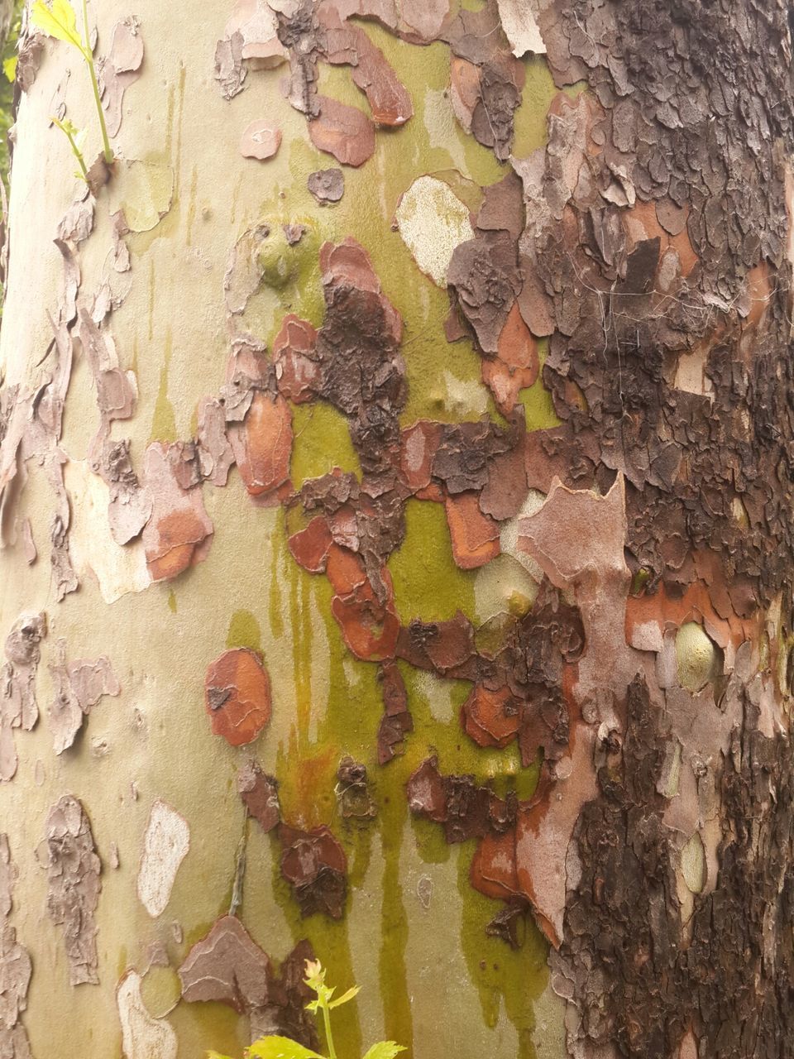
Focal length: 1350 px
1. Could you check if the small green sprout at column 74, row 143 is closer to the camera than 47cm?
no
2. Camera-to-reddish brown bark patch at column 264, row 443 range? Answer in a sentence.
The reddish brown bark patch at column 264, row 443 appears at a camera distance of 87.3cm.
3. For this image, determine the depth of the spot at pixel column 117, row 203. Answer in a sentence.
The z-distance from the camera to the spot at pixel column 117, row 203 is 92.8cm.
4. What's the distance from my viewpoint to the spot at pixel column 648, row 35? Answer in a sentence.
In this image, the depth of the spot at pixel column 648, row 35 is roughly 94.3cm.
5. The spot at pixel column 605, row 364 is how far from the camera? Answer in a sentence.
In this image, the depth of the spot at pixel column 605, row 364 is roughly 90.2cm.
